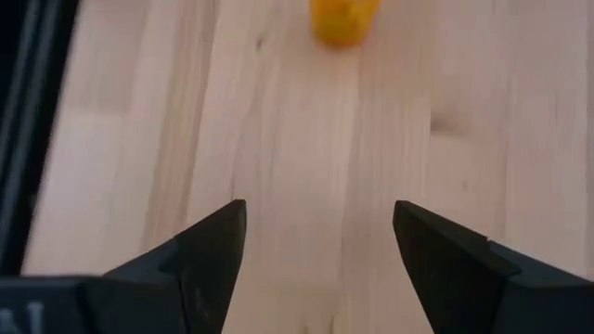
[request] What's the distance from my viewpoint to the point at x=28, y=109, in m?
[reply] Roughly 0.187 meters
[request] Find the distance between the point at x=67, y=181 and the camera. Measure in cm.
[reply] Roughly 18.8 centimeters
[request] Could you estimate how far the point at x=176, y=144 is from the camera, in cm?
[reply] Roughly 18.8 centimeters
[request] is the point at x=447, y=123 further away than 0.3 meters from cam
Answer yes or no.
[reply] No
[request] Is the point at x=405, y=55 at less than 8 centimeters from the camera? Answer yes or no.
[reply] No
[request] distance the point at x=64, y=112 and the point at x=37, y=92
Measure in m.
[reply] Roughly 0.019 meters
